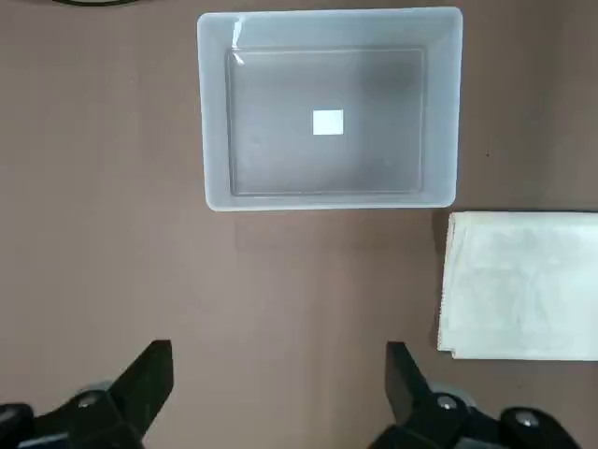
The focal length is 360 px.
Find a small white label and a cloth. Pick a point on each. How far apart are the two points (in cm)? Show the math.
Small white label: at (327, 121), depth ≈ 55.3 cm
Cloth: at (519, 281), depth ≈ 56.8 cm
Gap across the image ≈ 39.3 cm
Depth gap = 56.8 - 55.3 = 1.5 cm
Distance = √(gap across the image² + depth gap²) = √(39.3² + 1.5²) = 39.3 cm
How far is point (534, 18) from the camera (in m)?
0.524
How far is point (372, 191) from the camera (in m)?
0.568
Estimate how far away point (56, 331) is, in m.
0.606
